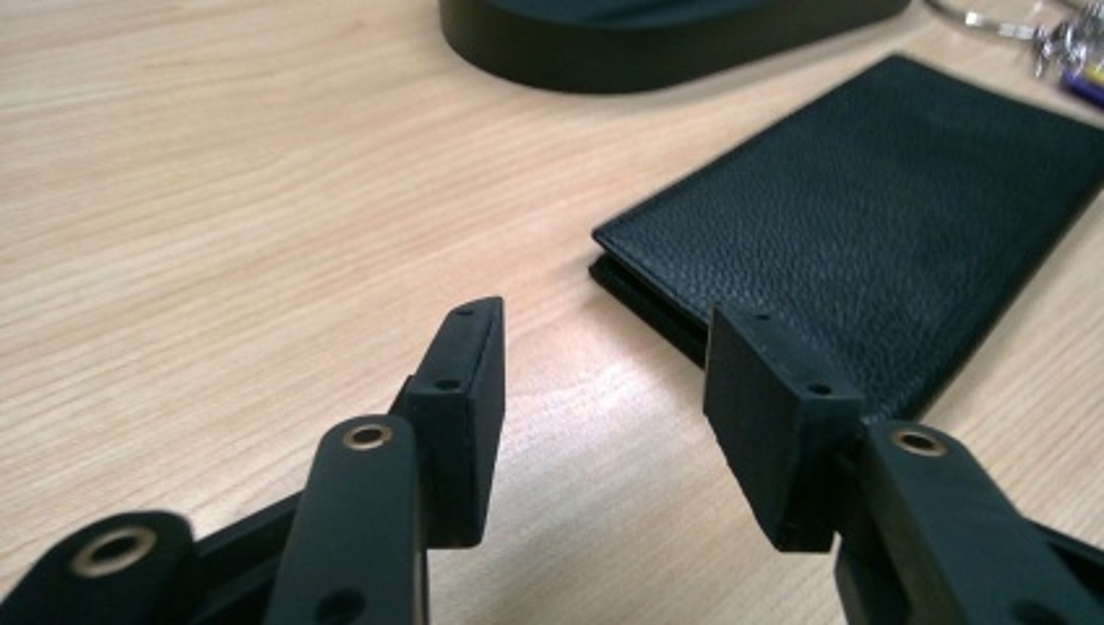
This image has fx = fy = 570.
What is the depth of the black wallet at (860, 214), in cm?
18.6
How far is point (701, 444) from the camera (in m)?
0.143
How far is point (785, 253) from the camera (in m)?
0.171
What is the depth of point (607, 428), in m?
0.145
